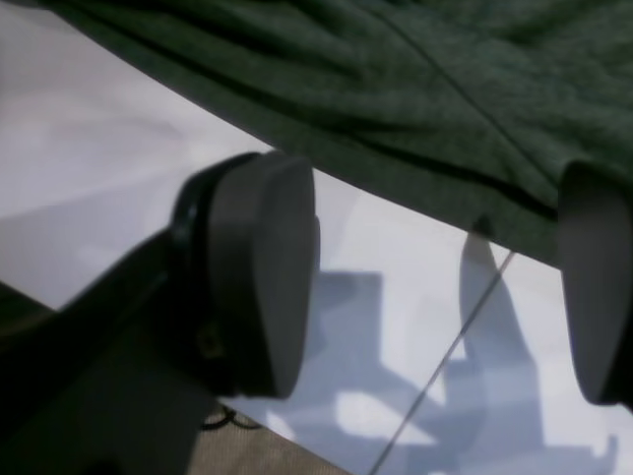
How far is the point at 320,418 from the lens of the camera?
7.93 inches

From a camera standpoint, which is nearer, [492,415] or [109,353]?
[109,353]

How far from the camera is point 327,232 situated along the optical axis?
19.2cm

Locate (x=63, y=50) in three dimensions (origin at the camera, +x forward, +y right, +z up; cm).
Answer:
(20.2, -8.0, 6.1)

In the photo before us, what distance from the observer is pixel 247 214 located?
0.282 ft

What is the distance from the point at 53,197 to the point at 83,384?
0.519ft

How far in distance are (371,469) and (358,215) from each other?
3.63 inches

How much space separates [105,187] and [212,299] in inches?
5.21

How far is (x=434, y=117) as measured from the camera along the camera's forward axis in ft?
0.553

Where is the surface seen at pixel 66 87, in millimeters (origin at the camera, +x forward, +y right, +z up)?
(203, -79, 49)

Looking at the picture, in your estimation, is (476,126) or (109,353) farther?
(476,126)

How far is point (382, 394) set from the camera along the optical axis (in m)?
0.196

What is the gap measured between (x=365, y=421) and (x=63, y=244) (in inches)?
4.74

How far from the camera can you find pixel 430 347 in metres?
0.191

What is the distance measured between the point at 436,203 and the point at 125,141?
0.105m

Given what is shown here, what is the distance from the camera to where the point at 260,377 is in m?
0.094

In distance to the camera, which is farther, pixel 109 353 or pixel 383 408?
pixel 383 408

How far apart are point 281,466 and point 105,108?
984 millimetres

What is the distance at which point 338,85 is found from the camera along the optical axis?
17.4cm

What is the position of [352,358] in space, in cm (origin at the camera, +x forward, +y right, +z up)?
(19.6, 1.3, -4.2)

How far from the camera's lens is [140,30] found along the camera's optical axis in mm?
190
